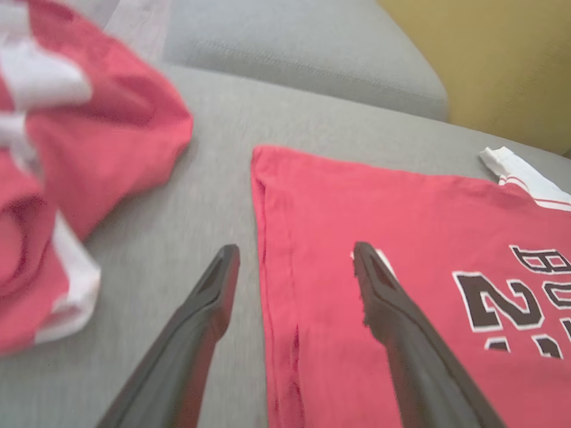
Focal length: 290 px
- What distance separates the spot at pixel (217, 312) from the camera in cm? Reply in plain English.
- It's 7.8 cm away.
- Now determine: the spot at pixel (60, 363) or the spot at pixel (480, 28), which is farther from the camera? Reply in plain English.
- That's the spot at pixel (480, 28).
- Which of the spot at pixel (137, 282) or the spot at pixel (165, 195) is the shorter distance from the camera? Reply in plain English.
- Closer: the spot at pixel (137, 282)
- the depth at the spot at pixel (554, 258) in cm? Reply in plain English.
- Somewhere near 25.4 cm.
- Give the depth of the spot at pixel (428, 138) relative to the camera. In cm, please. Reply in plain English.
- Estimated at 34.7 cm.
